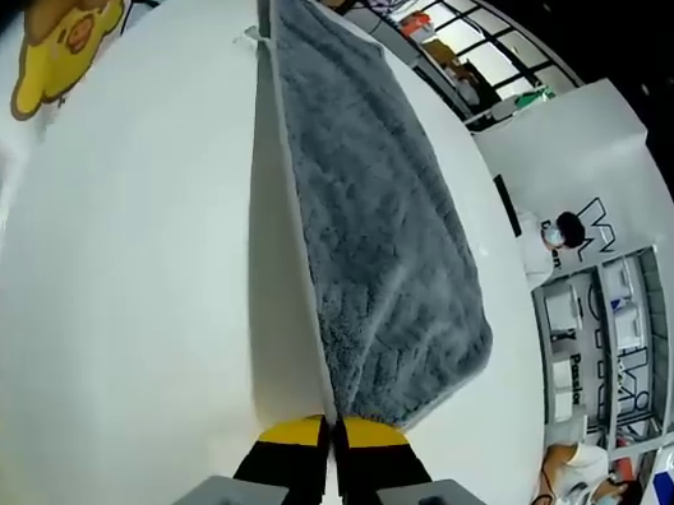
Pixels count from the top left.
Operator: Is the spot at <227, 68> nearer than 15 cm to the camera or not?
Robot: nope
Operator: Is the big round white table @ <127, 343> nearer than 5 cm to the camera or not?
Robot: nope
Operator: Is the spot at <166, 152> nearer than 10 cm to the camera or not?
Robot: nope
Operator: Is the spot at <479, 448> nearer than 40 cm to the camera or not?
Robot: yep
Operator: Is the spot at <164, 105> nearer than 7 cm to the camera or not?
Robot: nope
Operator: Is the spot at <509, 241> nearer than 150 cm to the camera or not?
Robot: yep
